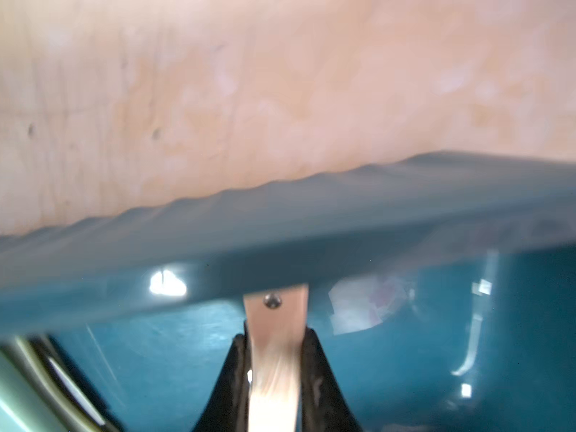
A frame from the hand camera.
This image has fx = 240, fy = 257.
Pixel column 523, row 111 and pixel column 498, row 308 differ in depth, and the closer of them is pixel column 523, row 111.
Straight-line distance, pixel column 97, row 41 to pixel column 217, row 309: 3.9 inches.
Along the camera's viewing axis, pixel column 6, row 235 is 3.4 inches out.
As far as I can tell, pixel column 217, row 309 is 4.1 inches from the camera.
